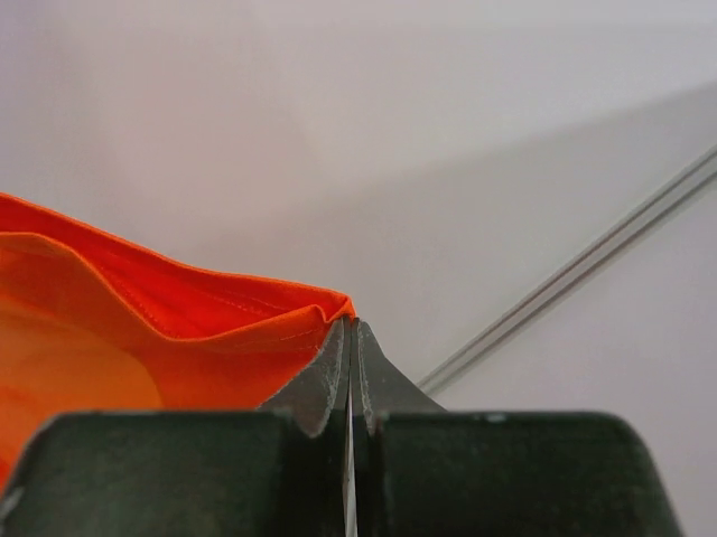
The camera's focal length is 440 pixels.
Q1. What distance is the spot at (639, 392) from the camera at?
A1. Measured from the camera, the spot at (639, 392) is 24.6 inches away.

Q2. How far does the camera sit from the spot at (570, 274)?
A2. The distance between the lens and the spot at (570, 274) is 25.5 inches.

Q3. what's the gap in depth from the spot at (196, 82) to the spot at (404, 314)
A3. The additional distance from the camera to the spot at (404, 314), beyond the spot at (196, 82), is 6.7 inches.

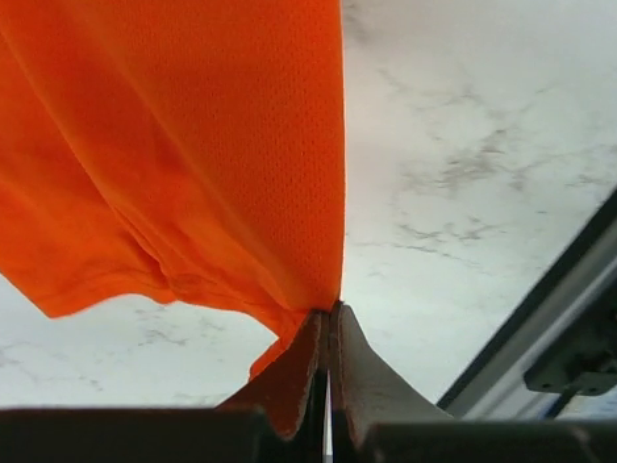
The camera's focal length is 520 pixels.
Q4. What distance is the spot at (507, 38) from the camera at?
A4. Measured from the camera, the spot at (507, 38) is 7.5 inches away.

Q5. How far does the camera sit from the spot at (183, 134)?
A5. The distance between the lens and the spot at (183, 134) is 6.4 inches.

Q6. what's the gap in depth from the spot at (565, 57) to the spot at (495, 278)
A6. The additional distance from the camera to the spot at (495, 278), beyond the spot at (565, 57), is 3.7 inches.

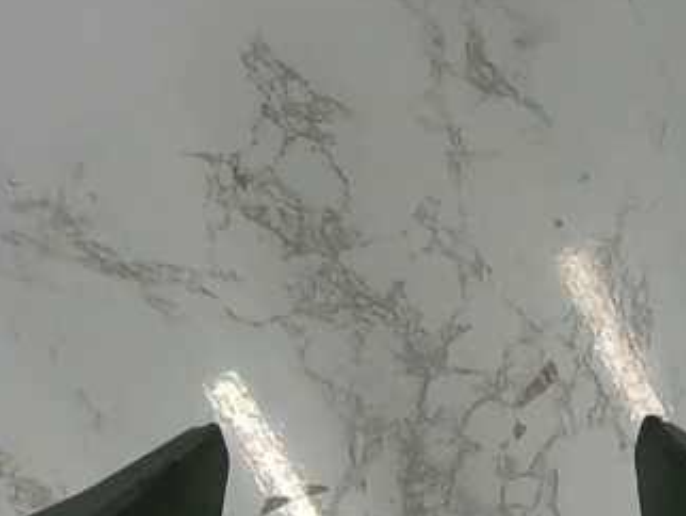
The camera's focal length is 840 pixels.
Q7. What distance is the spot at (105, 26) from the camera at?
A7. Measured from the camera, the spot at (105, 26) is 13.9 inches away.

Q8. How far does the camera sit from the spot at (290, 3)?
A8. The distance between the lens and the spot at (290, 3) is 13.9 inches.

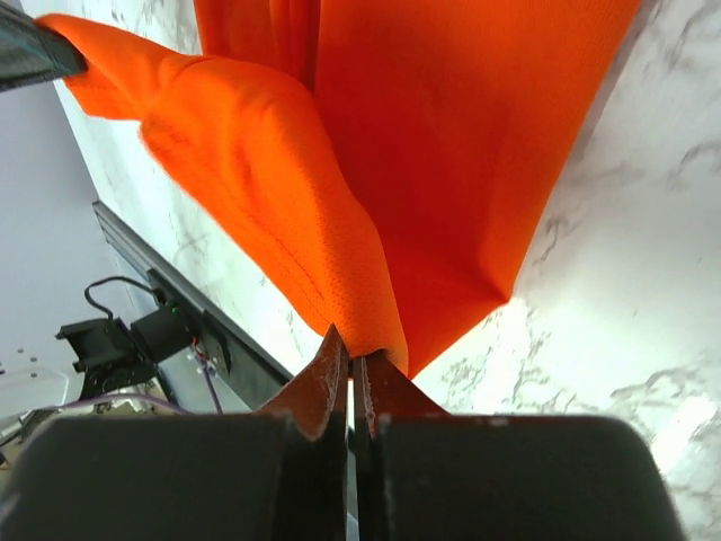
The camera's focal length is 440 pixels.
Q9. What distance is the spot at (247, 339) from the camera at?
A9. Measured from the camera, the spot at (247, 339) is 19.0 inches away.

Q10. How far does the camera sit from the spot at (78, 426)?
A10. The distance between the lens and the spot at (78, 426) is 1.3 inches.

